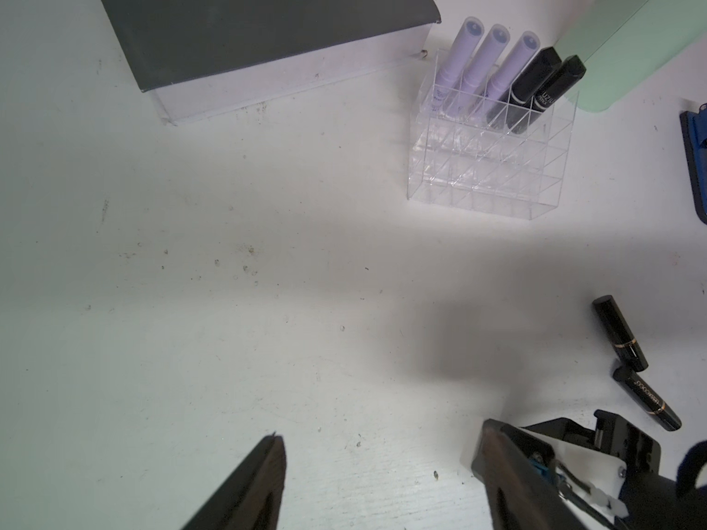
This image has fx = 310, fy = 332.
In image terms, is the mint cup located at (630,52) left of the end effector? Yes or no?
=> no
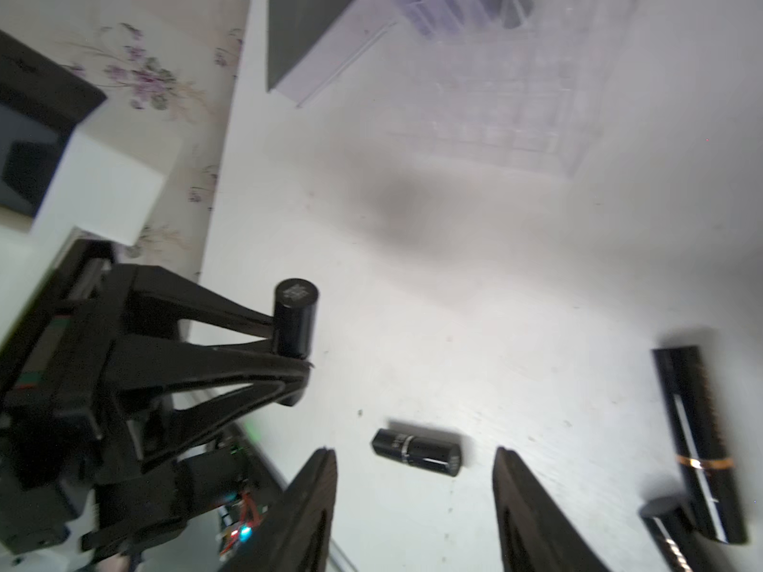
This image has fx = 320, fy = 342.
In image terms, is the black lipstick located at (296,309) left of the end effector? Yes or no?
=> yes
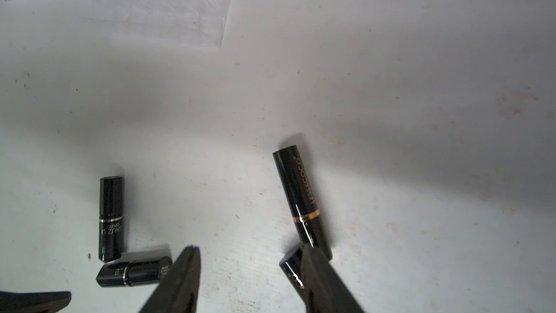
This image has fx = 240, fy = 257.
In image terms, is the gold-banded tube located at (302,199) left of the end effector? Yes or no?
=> no
